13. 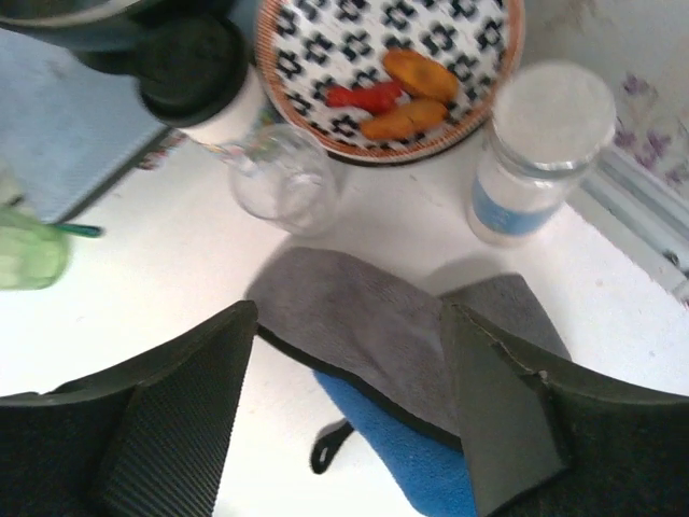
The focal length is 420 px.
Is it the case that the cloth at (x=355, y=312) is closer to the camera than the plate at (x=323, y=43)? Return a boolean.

True

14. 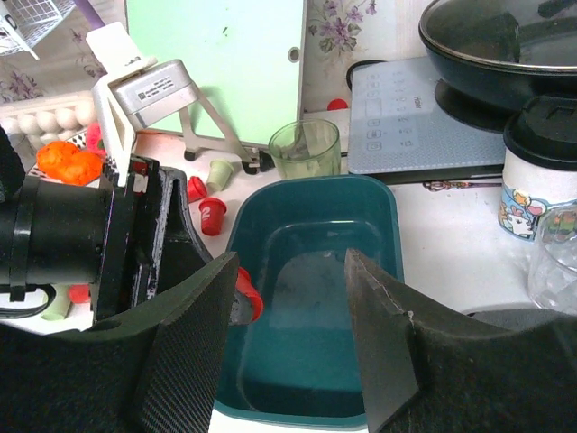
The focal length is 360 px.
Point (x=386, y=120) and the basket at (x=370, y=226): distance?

About 15.6 centimeters

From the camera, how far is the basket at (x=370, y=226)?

About 40.3 centimeters

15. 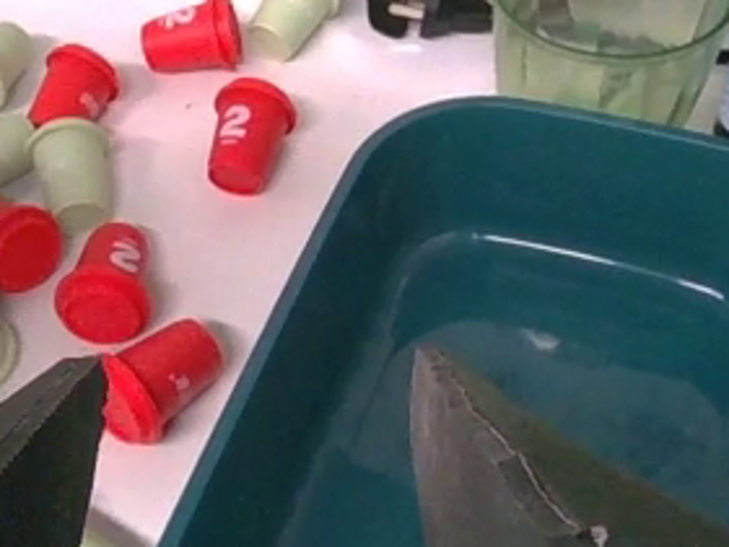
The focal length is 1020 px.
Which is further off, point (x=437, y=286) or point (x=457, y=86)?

Point (x=457, y=86)

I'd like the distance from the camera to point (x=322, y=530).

About 33.5 centimeters

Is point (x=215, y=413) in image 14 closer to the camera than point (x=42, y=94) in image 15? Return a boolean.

True

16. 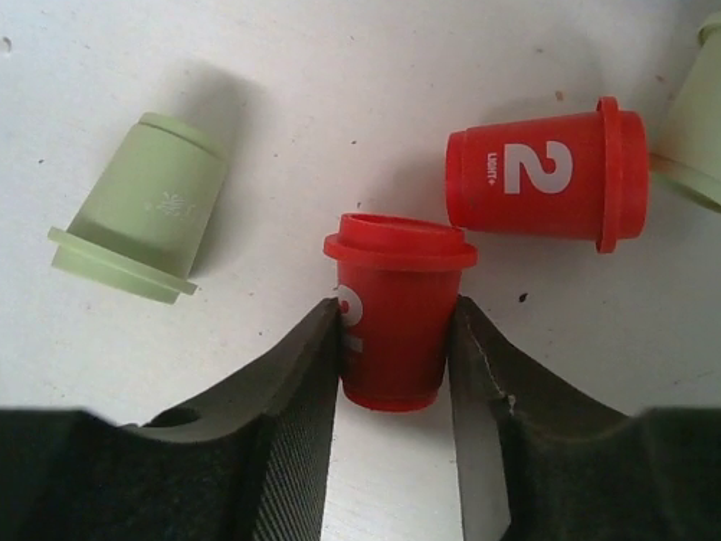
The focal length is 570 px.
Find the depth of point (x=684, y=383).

About 14.3 centimeters

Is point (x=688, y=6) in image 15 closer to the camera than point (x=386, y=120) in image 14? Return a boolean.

True

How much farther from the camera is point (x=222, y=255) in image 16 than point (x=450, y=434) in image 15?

4.1 centimeters

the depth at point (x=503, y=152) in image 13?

About 20.5 centimeters

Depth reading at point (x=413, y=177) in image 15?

About 38.0 centimeters

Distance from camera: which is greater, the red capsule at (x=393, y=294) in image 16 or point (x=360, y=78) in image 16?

Point (x=360, y=78) in image 16

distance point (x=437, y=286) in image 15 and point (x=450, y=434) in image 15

About 27.8 centimeters

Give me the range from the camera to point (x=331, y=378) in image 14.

About 30.5 centimeters

